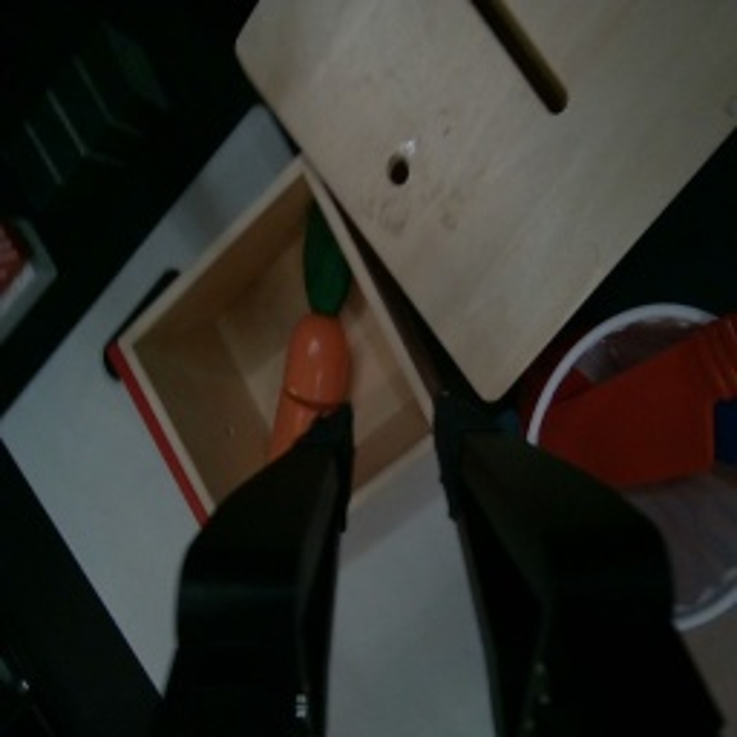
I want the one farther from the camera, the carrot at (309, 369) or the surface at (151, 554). surface at (151, 554)
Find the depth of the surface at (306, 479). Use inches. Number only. 3.8
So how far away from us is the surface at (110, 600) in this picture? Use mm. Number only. 333
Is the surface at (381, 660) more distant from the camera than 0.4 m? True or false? false
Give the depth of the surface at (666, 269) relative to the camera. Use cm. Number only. 23.8
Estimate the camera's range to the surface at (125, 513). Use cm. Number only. 32.4
